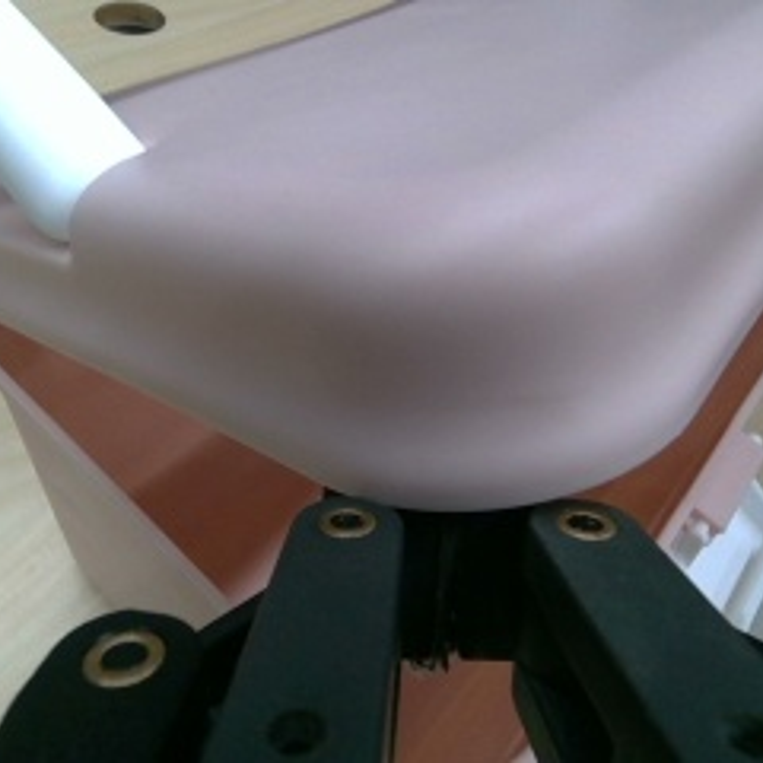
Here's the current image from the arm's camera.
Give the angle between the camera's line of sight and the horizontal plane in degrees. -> 51
